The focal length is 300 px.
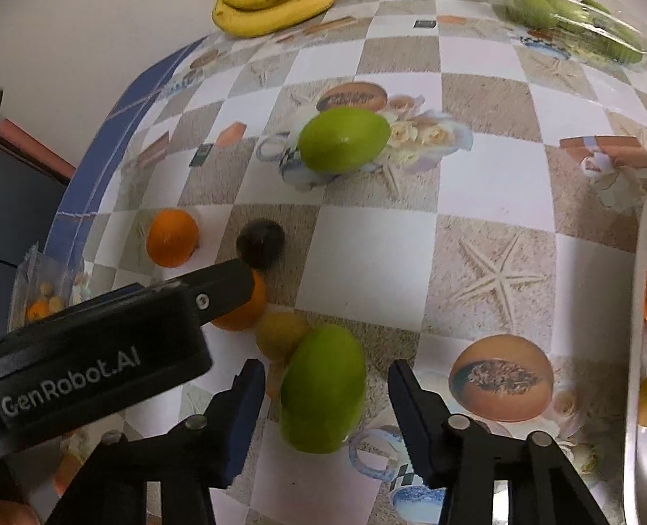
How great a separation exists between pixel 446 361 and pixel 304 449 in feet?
0.237

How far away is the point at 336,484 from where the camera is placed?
0.368 feet

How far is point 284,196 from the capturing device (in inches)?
7.08

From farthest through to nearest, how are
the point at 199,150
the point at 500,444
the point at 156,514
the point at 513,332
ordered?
the point at 199,150 → the point at 156,514 → the point at 513,332 → the point at 500,444

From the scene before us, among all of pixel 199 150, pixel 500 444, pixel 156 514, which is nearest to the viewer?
pixel 500 444

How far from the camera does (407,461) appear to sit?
4.17 inches

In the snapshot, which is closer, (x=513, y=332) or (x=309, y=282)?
(x=513, y=332)

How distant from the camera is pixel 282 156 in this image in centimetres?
19.3

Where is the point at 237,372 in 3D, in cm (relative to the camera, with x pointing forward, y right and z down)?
(15.0, -4.8, 6.0)

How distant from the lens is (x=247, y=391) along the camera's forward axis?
9.1cm

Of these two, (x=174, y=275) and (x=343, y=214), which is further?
(x=174, y=275)

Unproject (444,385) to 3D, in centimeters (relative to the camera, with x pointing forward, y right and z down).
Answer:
(11.5, 5.4, 5.3)

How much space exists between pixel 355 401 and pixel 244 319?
0.067m

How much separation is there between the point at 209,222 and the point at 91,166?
15.27 inches

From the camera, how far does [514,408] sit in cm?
9.9

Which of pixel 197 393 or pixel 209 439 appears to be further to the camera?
pixel 197 393

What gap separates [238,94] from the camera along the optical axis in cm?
24.4

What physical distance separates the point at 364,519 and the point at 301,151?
0.193 metres

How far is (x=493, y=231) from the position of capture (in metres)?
0.128

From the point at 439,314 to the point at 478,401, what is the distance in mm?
45

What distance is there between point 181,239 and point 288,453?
0.461 ft

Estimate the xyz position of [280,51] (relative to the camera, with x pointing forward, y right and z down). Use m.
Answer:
(0.251, -0.044, -0.226)

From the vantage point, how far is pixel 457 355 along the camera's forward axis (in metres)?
0.117
